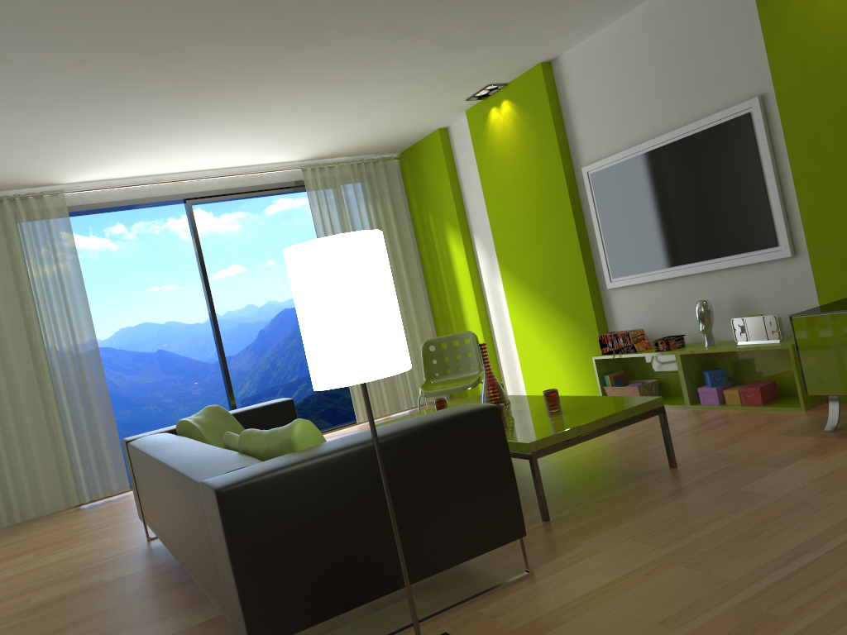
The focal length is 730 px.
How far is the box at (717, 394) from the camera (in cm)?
465.0
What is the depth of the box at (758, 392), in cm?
437.8
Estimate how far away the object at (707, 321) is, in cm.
465.5
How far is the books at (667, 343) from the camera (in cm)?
492.4
